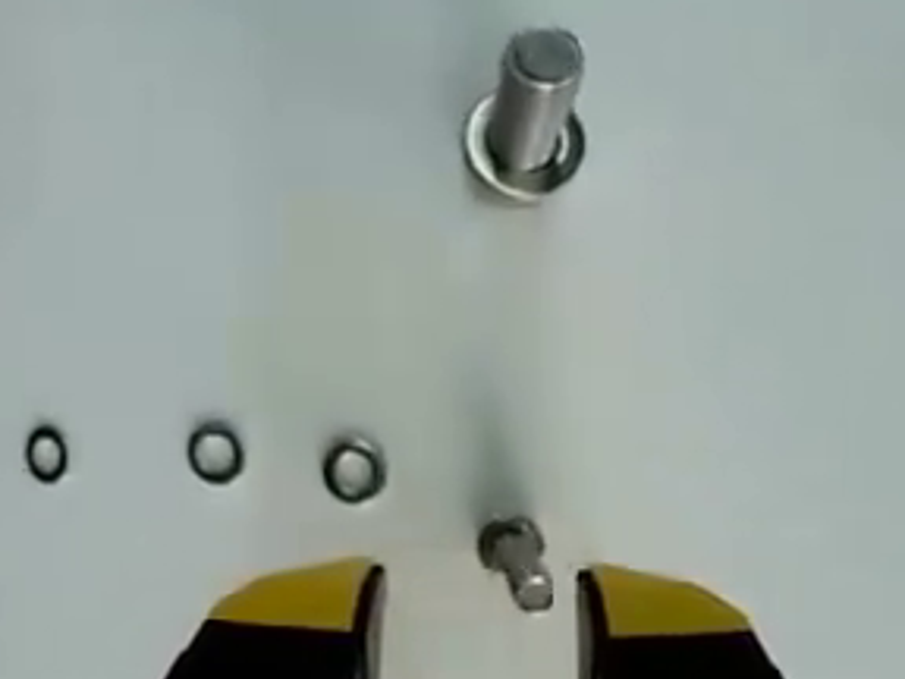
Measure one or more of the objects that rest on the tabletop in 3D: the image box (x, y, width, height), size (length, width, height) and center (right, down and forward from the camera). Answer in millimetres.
- metal cylinder: [484, 28, 100, 151], [20, 17, 66], [19, -56, 172] mm
- small metal bolt: [465, 28, 123, 176], [34, 27, 66], [21, -56, 172] mm

